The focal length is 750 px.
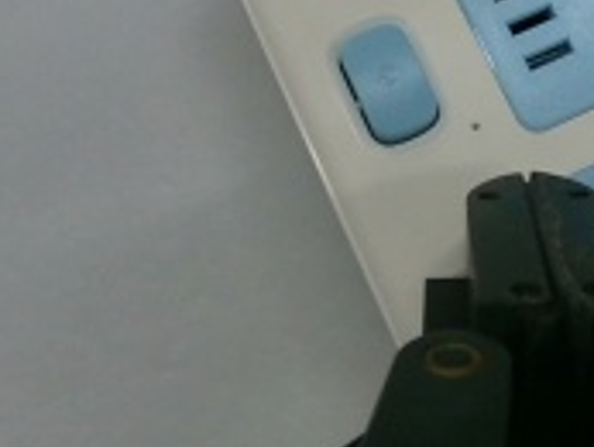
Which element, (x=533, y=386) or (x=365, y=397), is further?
(x=365, y=397)

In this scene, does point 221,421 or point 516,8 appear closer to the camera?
point 516,8

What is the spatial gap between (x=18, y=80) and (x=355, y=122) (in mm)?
77

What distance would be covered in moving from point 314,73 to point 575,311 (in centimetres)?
6.3

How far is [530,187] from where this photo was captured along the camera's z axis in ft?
0.331

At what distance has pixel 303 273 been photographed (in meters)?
0.145

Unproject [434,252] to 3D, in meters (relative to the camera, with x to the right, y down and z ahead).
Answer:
(0.021, 0.004, 0.112)

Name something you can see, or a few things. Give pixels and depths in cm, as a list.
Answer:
- small blue switch (386, 84): 11.5 cm
- white power strip (547, 97): 11.1 cm

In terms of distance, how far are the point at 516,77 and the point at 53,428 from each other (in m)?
0.104

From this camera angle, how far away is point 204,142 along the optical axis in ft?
0.498

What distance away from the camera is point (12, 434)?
15.1cm

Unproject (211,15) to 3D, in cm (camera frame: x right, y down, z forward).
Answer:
(-1.6, -4.2, 15.5)

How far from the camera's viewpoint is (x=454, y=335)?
73mm

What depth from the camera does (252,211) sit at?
14.8 cm

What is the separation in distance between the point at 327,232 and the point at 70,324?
50 mm

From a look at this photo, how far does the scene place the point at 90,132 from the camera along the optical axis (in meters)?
0.156

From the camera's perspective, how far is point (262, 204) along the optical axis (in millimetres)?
148

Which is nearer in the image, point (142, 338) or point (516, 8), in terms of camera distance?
point (516, 8)
